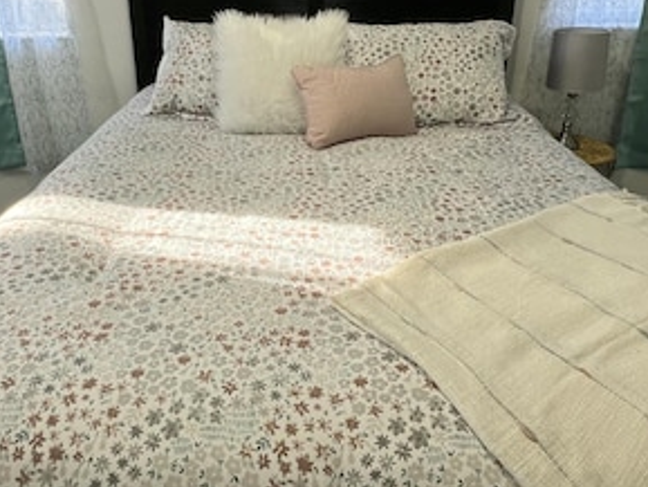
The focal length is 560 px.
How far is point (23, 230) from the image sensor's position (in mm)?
1236

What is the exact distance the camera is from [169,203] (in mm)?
1410

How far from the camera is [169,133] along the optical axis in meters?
1.87

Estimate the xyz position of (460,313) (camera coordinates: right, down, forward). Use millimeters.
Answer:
(233, 113, 1065)

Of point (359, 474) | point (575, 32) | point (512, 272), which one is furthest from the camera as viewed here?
point (575, 32)

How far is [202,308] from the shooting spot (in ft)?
3.37

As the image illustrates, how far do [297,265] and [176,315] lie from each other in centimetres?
28

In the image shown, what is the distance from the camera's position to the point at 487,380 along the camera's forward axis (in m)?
0.93

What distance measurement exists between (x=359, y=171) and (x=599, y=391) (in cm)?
88

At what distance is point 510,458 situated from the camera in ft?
2.72

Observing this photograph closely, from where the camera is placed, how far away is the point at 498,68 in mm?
2056

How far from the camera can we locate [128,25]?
7.56ft

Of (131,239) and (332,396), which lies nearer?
(332,396)

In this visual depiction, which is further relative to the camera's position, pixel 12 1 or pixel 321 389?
pixel 12 1

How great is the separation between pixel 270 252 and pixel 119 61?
1682 millimetres

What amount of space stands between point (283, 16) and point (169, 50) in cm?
49

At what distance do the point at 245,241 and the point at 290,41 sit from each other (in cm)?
96

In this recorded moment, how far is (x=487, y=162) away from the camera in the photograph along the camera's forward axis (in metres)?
1.70

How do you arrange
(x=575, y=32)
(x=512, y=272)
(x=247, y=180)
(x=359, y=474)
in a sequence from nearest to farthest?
(x=359, y=474) → (x=512, y=272) → (x=247, y=180) → (x=575, y=32)

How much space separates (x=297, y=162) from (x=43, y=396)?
102 cm

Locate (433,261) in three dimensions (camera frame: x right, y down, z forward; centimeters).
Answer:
(21, 3, 120)

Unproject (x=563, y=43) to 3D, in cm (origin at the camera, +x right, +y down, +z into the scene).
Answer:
(89, -77, 216)

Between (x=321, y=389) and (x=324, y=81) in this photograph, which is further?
(x=324, y=81)
